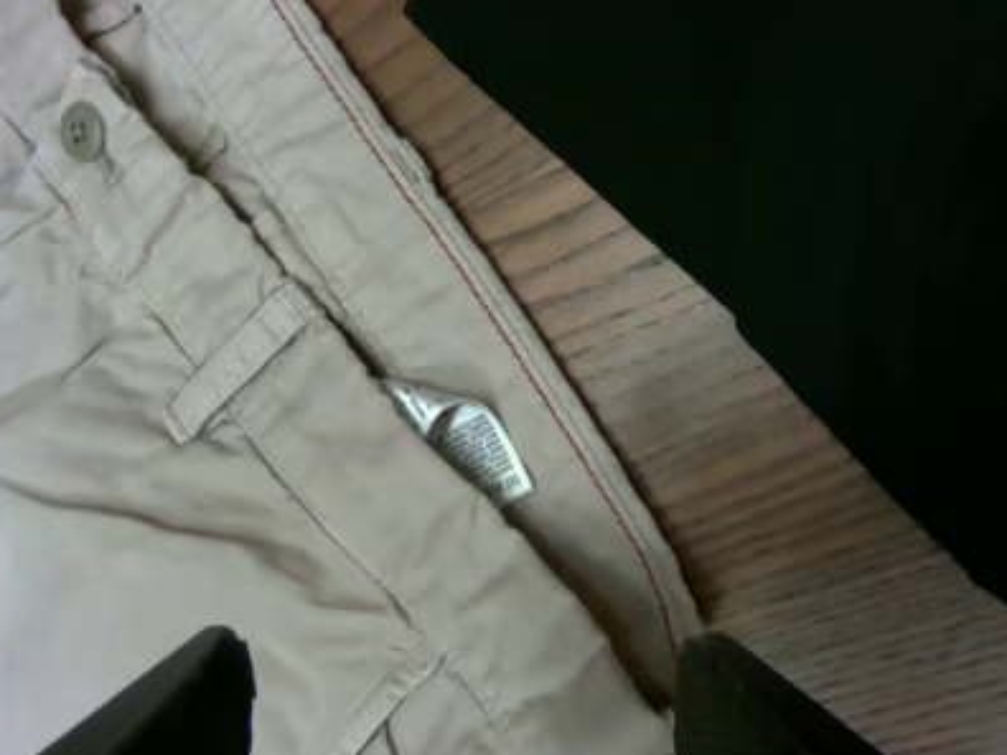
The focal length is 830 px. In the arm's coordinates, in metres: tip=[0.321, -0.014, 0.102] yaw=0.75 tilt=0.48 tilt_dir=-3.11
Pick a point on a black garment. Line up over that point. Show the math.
Black garment: pixel (921, 120)
Where the gripper would land: (631, 466)
Error right in the image ≈ 0.055 m
Error up in the image ≈ 0.076 m
Image right, in the arm's axes = (cos(yaw), sin(yaw)) = (cos(0.75), sin(0.75)) = (0.732, 0.682)
Image up, in the arm's axes = (-sin(yaw), cos(yaw)) = (-0.682, 0.732)
Move = error right × image right + error up × image up = 0.055 × (0.732, 0.682) + 0.076 × (-0.682, 0.732) = (-0.012, 0.093) m
Target = tip + move = (0.321, -0.014) + (-0.012, 0.093) = (0.309, 0.079) m
Distance to move = √((-0.012)² + 0.093²) = 0.094 m
Lined up to begin with (within 0.02 m)? 0.094 ≥ 0.02, so no
